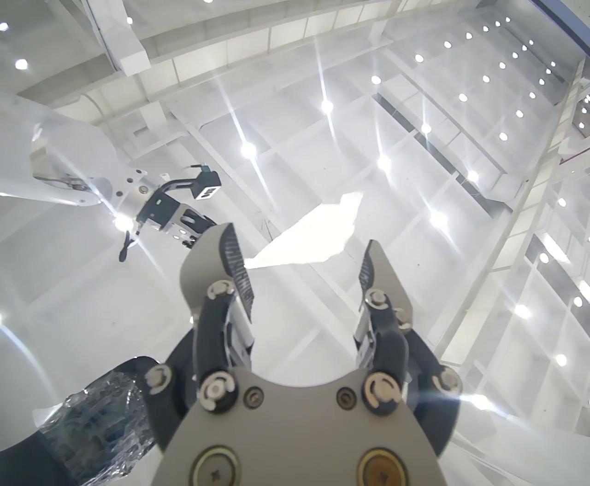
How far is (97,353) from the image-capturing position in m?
2.614

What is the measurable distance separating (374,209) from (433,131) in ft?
7.056

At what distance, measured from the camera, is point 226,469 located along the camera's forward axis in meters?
0.045

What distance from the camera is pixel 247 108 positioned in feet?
14.802

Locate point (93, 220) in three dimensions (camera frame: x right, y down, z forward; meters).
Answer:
(-3.023, -0.330, 3.042)

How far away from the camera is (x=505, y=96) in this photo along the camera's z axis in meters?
4.506

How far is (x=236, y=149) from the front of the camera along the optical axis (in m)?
4.445

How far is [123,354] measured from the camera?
2628 mm

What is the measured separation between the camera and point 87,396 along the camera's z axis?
1.061 feet

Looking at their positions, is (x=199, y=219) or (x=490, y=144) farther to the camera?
(x=490, y=144)

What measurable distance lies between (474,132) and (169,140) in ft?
20.801

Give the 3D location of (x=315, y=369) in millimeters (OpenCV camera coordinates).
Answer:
(192, 1704, 2914)

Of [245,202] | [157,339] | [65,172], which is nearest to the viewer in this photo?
[65,172]

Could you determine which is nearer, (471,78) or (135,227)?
(135,227)

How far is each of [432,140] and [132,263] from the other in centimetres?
573.5

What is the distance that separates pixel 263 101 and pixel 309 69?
1253 millimetres

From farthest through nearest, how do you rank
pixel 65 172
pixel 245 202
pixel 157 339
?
pixel 245 202, pixel 157 339, pixel 65 172

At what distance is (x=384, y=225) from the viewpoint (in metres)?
4.168

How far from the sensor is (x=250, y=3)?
390.6 cm

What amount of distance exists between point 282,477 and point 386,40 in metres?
6.810

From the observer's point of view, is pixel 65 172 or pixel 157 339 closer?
pixel 65 172

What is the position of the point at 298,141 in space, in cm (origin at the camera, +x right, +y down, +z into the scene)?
(-6.1, -200.9, 432.4)

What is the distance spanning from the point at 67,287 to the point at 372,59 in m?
6.870
